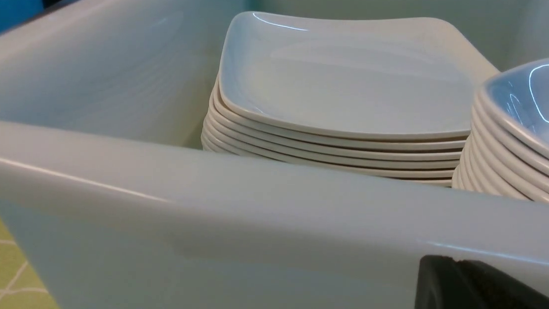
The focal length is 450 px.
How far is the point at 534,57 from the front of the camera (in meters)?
0.461

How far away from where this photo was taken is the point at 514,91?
0.229 meters

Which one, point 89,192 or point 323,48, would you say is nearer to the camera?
point 89,192

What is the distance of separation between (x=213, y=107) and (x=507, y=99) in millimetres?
181

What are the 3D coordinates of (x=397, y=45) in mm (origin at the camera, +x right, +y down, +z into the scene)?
(123, -109, 450)

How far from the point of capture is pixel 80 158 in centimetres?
16.4

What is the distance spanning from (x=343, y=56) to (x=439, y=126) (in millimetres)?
141

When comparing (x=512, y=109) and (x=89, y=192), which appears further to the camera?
(x=512, y=109)

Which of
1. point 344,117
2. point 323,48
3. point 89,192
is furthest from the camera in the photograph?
point 323,48

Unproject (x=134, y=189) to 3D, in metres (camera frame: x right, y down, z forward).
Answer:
(-0.046, 0.011, 0.150)

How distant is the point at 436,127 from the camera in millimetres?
314

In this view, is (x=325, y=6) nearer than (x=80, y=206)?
No

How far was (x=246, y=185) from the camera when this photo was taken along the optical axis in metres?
0.149

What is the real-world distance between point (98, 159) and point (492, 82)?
0.615ft

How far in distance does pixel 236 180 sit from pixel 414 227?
0.060m

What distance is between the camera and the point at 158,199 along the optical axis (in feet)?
0.481

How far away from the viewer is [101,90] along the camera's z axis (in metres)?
0.295

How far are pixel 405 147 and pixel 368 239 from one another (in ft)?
0.568

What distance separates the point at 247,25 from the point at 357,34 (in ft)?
0.377

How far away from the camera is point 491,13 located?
1.692 ft

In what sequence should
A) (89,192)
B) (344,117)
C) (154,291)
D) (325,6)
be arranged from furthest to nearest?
(325,6) > (344,117) > (154,291) > (89,192)

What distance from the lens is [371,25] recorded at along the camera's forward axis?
0.492 m

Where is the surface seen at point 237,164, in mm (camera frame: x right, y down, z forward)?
(-13, 3, 159)
